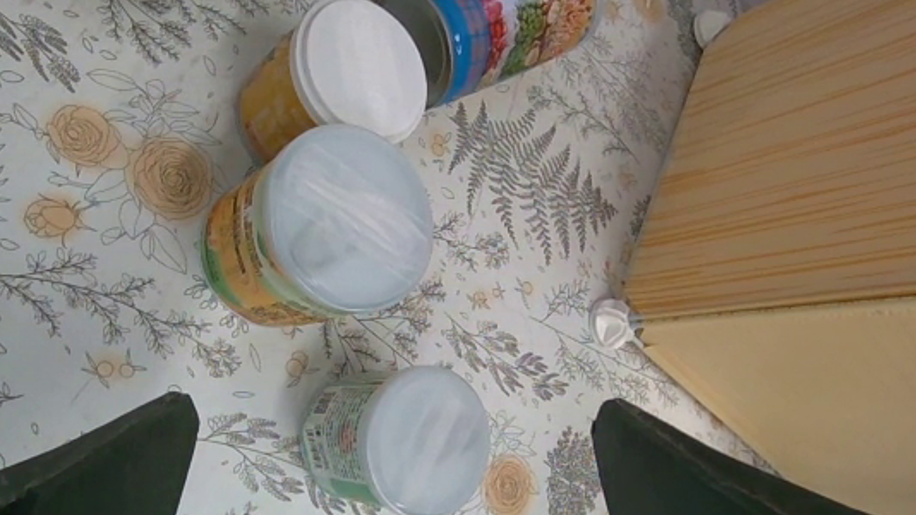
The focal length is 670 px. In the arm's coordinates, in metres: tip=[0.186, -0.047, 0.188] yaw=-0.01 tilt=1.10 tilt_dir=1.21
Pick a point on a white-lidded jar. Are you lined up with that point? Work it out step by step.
White-lidded jar: pixel (397, 442)
Spot straight below the gripper: (163, 412)
Error right in the image ≈ 0.080 m
Error up in the image ≈ -0.012 m
Image right, in the arm's axes = (cos(yaw), sin(yaw)) = (cos(-0.01), sin(-0.01)) = (1.000, -0.010)
Image up, in the arm's axes = (-sin(yaw), cos(yaw)) = (0.010, 1.000)
Move = error right × image right + error up × image up = 0.080 × (1.000, -0.010) + (-0.012) × (0.010, 1.000) = (0.080, -0.013) m
Target = tip + move = (0.186, -0.047) + (0.080, -0.013) = (0.266, -0.060) m
Length of the move = √(0.080² + (-0.013)²) = 0.081 m
Lined up (within 0.02 m)? 0.081 ≥ 0.02, so no
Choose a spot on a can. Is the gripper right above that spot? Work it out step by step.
Can: pixel (486, 21)
Spot straight below the gripper: (163, 412)
Error right in the image ≈ 0.134 m
Error up in the image ≈ 0.198 m
Image right, in the arm's axes = (cos(yaw), sin(yaw)) = (cos(-0.01), sin(-0.01)) = (1.000, -0.010)
Image up, in the arm's axes = (-sin(yaw), cos(yaw)) = (0.010, 1.000)
Move = error right × image right + error up × image up = 0.134 × (1.000, -0.010) + 0.198 × (0.010, 1.000) = (0.136, 0.197) m
Target = tip + move = (0.186, -0.047) + (0.136, 0.197) = (0.322, 0.150) m
Length of the move = √(0.136² + 0.197²) = 0.239 m
Lined up (within 0.02 m)? 0.239 ≥ 0.02, so no
